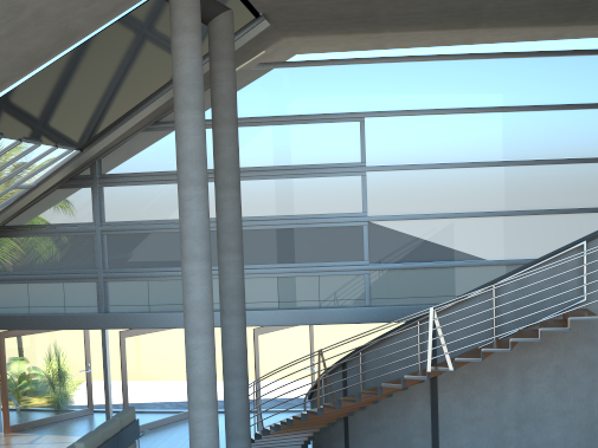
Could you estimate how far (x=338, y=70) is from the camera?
62.6ft

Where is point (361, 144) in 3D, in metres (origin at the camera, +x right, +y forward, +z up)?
(1.12, 19.04, 1.41)

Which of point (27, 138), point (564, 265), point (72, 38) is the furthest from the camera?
point (27, 138)

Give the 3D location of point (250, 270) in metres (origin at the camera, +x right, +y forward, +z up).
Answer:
(-0.89, 19.18, -0.85)

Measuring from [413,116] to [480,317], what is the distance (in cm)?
595

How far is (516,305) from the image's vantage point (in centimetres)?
1384

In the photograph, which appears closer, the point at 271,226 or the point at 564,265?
the point at 564,265

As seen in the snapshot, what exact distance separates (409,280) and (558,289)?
18.2 feet

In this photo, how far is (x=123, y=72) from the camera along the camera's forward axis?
15183 millimetres

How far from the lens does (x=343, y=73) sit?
19.1 meters

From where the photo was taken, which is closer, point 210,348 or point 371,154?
point 210,348

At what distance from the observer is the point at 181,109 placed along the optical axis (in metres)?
12.9

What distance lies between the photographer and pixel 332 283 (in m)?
19.1

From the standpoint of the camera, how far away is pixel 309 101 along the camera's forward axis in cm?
1912

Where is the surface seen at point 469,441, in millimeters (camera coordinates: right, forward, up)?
(2318, 14126, -2957)

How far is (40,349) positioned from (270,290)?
16.2 ft

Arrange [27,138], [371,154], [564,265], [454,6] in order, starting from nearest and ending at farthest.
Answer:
[564,265] → [27,138] → [454,6] → [371,154]

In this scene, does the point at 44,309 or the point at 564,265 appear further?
the point at 44,309

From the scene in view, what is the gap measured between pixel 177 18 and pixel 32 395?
33.3 feet

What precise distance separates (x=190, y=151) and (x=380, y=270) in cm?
702

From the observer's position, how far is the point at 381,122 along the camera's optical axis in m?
19.0

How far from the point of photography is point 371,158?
750 inches

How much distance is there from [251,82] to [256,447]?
6649 millimetres
